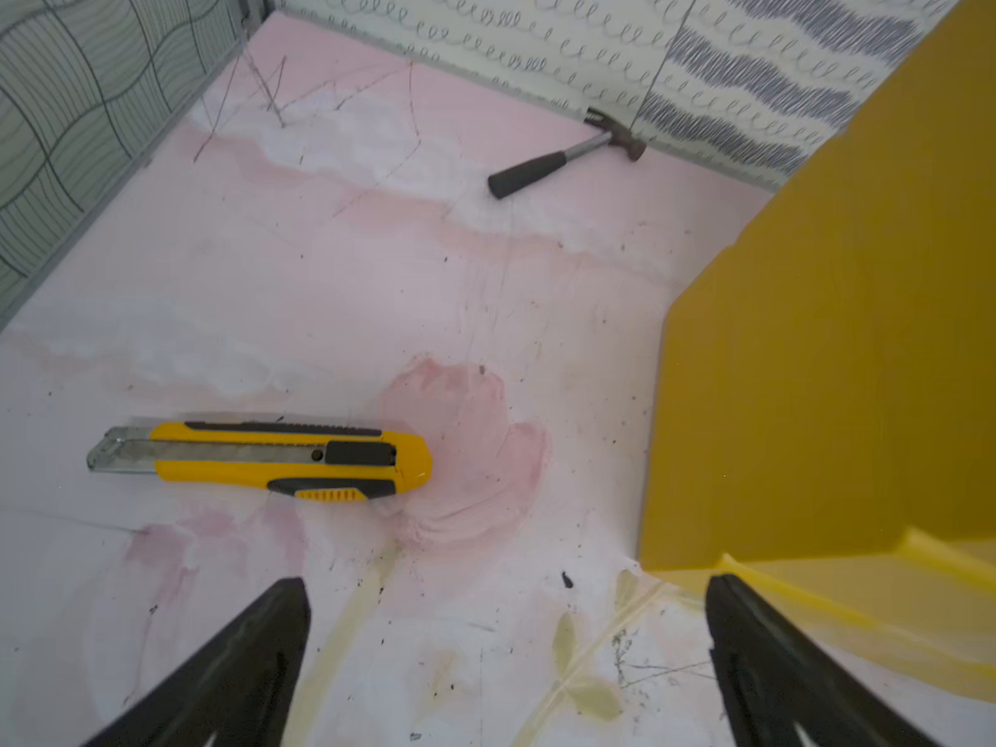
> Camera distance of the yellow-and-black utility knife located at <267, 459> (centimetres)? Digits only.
21.4
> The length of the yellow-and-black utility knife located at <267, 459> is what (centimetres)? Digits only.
16.3
